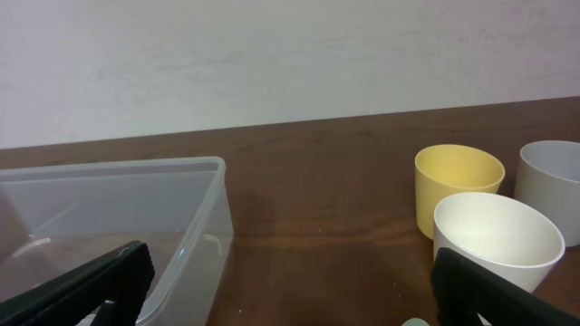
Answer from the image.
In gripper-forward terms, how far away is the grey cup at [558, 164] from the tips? 19.0 centimetres.
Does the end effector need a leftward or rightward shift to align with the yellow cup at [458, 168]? Right, as far as I can tell.
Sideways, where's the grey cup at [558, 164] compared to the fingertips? About 26.6 centimetres to the right.
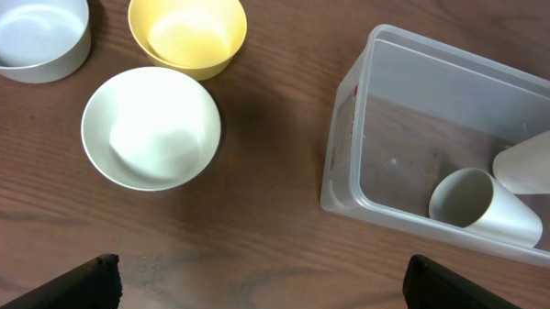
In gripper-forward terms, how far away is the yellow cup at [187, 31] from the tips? 31.4 centimetres.
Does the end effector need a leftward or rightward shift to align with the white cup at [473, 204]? Right, as far as I can tell.
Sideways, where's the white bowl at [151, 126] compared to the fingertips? About 11.1 centimetres to the left.
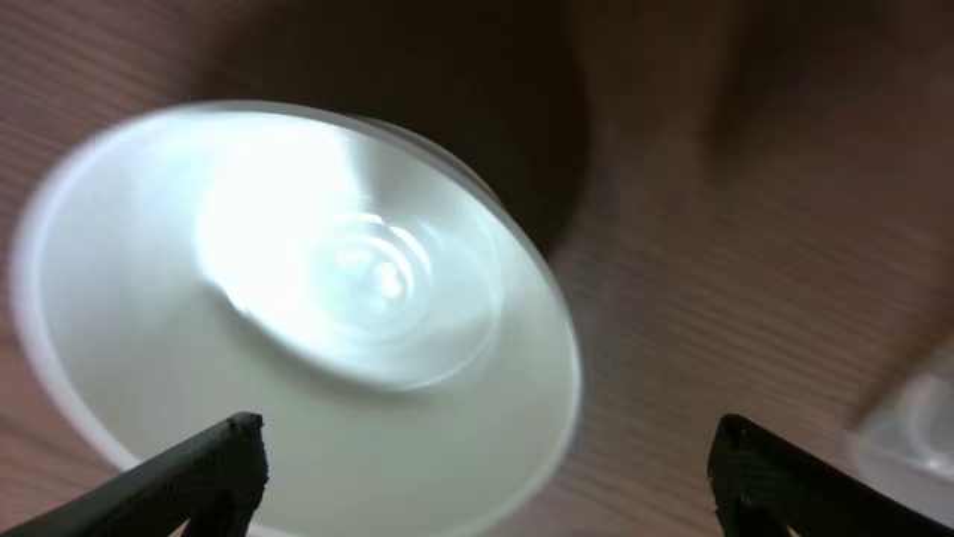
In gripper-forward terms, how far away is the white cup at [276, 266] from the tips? 4.9 centimetres.
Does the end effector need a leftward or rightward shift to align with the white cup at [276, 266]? Left, as far as I can tell.
